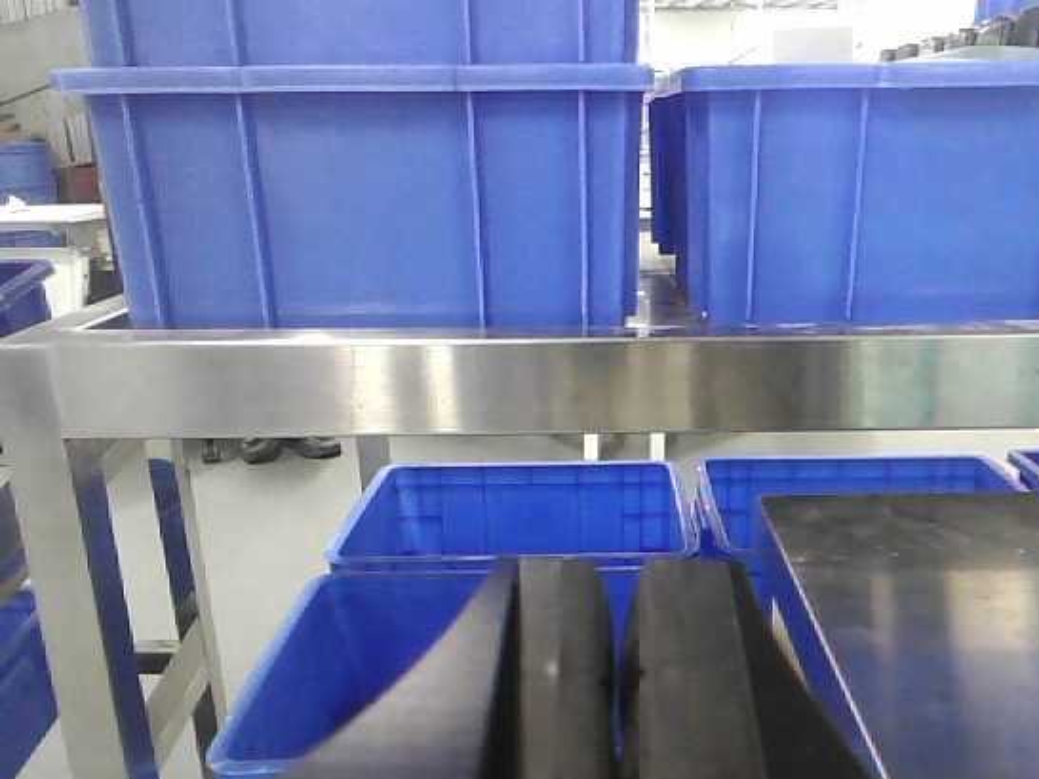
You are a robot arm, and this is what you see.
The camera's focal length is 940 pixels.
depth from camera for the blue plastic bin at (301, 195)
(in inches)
22.4in

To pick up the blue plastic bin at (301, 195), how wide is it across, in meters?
0.153m

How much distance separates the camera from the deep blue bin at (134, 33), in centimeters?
53.9cm

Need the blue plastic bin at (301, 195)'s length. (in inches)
12.4in

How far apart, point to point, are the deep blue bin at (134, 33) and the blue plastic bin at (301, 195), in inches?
4.9in

